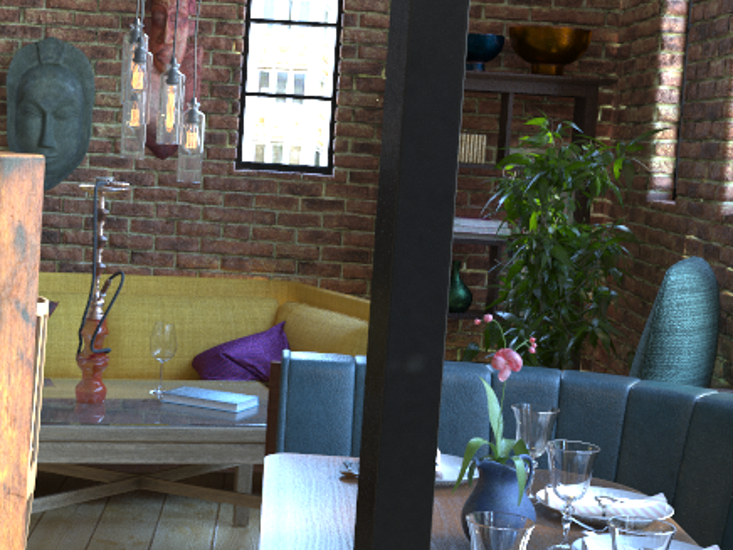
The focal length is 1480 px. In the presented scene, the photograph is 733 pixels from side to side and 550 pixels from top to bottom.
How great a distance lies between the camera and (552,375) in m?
3.76

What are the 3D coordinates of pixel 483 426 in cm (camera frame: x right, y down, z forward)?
(29, 37, 371)

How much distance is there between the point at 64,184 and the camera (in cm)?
615

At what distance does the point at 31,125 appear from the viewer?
603cm

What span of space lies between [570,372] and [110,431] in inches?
53.8

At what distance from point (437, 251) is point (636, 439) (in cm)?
346

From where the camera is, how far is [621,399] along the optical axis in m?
3.69

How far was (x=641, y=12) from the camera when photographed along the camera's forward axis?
5832mm

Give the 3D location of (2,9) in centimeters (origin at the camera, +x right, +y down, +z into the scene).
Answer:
(-152, -111, 606)

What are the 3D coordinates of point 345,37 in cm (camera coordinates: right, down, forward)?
(-9, -99, 616)

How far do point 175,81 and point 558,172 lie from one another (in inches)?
53.3

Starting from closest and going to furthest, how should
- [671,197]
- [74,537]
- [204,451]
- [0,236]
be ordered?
[0,236] → [204,451] → [74,537] → [671,197]

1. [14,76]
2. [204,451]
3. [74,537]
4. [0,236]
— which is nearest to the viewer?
[0,236]

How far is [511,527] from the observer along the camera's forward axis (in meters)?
2.17

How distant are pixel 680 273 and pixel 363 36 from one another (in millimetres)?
2494

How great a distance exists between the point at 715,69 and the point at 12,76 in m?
2.85

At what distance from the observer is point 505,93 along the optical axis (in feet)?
19.7

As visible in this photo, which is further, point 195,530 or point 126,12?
point 126,12

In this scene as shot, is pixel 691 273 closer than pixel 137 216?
Yes

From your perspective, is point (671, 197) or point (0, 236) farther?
point (671, 197)

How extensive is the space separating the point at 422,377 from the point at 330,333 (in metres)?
5.40

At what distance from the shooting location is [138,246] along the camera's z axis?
619 centimetres

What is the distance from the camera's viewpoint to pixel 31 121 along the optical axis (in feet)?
19.8
